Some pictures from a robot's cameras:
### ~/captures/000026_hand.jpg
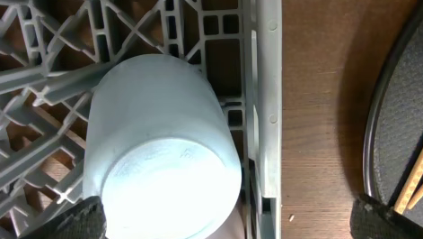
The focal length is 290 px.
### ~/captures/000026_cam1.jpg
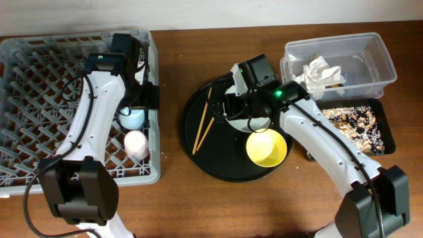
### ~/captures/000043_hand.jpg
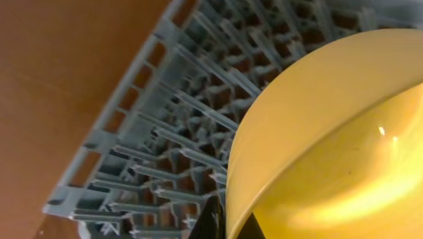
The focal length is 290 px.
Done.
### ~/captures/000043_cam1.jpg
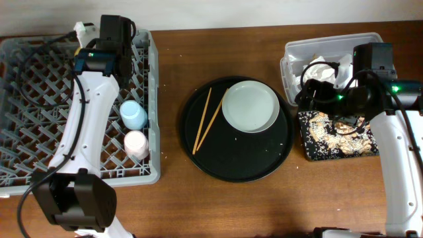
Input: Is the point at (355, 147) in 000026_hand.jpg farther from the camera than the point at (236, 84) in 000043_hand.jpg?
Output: No.
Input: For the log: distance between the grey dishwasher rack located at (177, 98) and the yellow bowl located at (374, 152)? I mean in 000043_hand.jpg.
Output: 14.2 in.
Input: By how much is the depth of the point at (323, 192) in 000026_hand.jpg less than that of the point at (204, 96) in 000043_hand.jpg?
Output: 7.5 in.
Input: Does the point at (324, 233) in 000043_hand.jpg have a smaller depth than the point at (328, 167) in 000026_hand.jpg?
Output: Yes.
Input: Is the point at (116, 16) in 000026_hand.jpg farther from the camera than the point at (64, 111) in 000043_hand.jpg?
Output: No.
